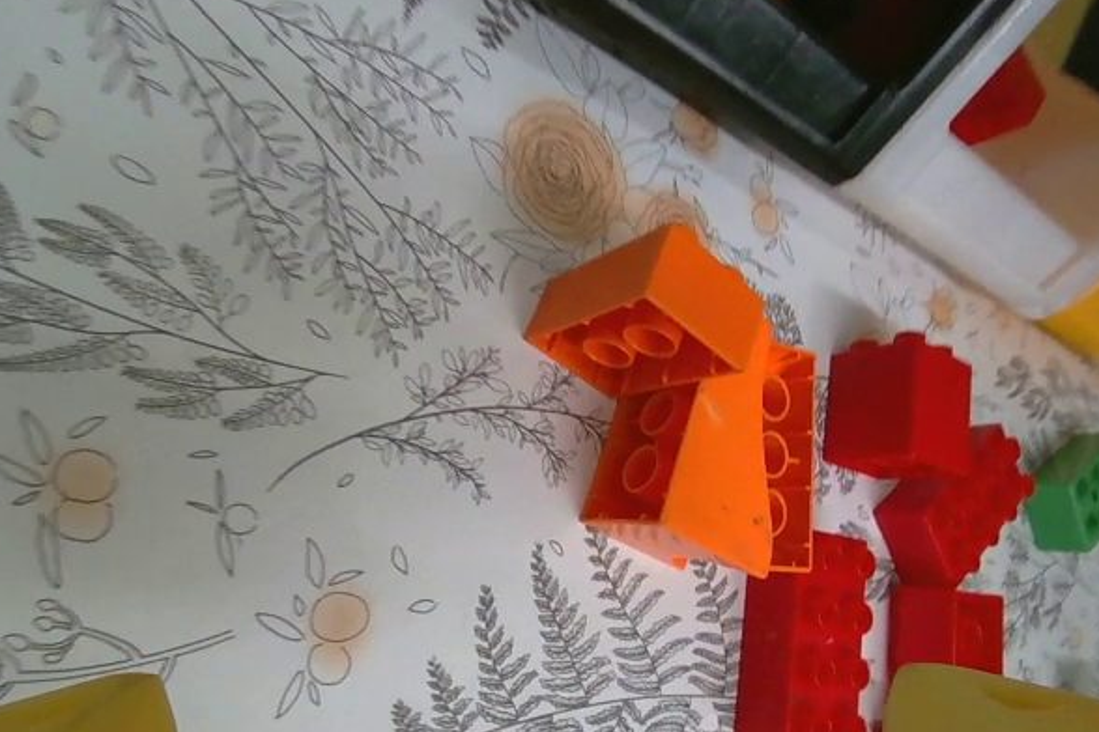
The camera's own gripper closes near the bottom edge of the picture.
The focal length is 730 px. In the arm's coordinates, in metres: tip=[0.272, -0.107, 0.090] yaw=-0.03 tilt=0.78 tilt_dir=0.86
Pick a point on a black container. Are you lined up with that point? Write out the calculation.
Black container: at (817, 75)
Going straight down, the gripper lands at: (340, 633)
Gap right in the image: about 0.112 m
Gap up in the image: about 0.141 m
Image right, in the arm's axes = (cos(yaw), sin(yaw)) = (cos(-0.03), sin(-0.03)) = (1.000, -0.030)
Image up, in the arm's axes = (-sin(yaw), cos(yaw)) = (0.030, 1.000)
Move = gap right * image right + gap up * image up = 0.112 * (1.000, -0.030) + 0.141 * (0.030, 1.000) = (0.116, 0.138) m
Goal = tip + move = (0.272, -0.107) + (0.116, 0.138) = (0.388, 0.031) m
Length of the move = sqrt(0.116^2 + 0.138^2) = 0.180 m
Lined up (within 0.02 m)? 0.180 >= 0.02, so no
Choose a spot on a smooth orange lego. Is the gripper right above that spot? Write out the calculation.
Smooth orange lego: at (651, 314)
Going straight down, the gripper lands at: (340, 633)
Gap right in the image: about 0.056 m
Gap up in the image: about 0.069 m
Image right, in the arm's axes = (cos(yaw), sin(yaw)) = (cos(-0.03), sin(-0.03)) = (1.000, -0.030)
Image up, in the arm's axes = (-sin(yaw), cos(yaw)) = (0.030, 1.000)
Move = gap right * image right + gap up * image up = 0.056 * (1.000, -0.030) + 0.069 * (0.030, 1.000) = (0.058, 0.067) m
Goal = tip + move = (0.272, -0.107) + (0.058, 0.067) = (0.330, -0.040) m
Length of the move = sqrt(0.058^2 + 0.067^2) = 0.089 m
Lined up (within 0.02 m)? 0.089 >= 0.02, so no
